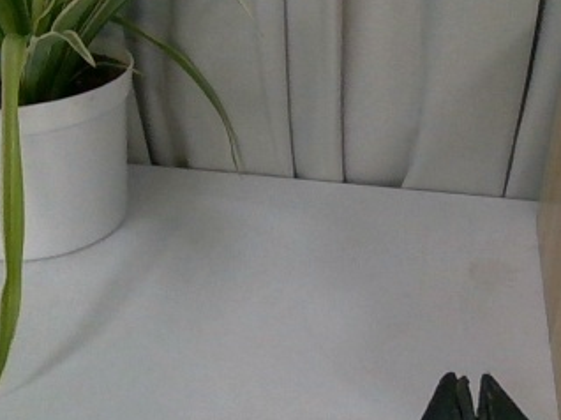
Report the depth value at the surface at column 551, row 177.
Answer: 58.1cm
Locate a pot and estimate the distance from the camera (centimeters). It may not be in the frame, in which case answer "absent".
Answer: column 80, row 173, 58.1cm
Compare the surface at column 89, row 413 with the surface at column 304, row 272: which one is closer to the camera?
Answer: the surface at column 89, row 413
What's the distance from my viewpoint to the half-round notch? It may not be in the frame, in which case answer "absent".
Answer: absent
